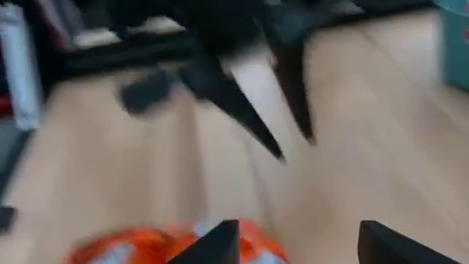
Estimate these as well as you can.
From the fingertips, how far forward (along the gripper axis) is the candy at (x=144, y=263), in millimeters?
approx. 123 mm
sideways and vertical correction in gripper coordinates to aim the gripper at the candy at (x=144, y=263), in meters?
left 0.089 m, down 0.095 m
